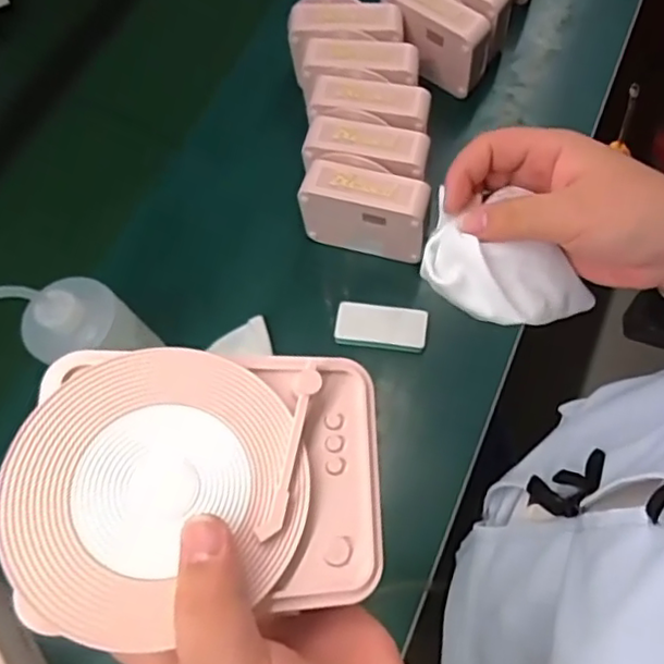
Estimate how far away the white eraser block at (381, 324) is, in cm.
69.4
